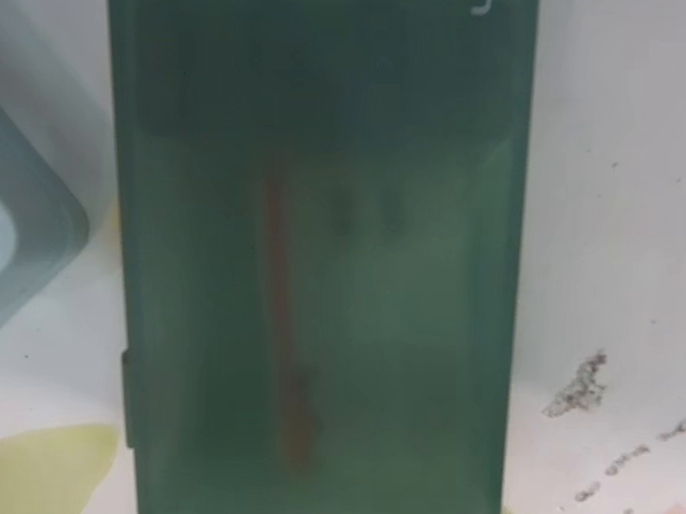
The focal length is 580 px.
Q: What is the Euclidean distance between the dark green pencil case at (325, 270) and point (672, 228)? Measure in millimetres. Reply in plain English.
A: 75 mm or so.
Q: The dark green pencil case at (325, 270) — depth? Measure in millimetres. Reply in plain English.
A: Depth: 103 mm.
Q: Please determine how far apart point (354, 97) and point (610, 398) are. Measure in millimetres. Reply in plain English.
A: Straight line: 82 mm.
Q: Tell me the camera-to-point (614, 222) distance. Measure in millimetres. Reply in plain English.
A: I'd say 120 mm.
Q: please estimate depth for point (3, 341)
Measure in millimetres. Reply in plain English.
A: 133 mm, roughly.
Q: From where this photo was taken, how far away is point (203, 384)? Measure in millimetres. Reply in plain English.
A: That's 107 mm.
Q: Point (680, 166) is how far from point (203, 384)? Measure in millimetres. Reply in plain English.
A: Looks like 104 mm.
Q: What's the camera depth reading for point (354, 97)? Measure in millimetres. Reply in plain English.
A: It's 100 mm away.
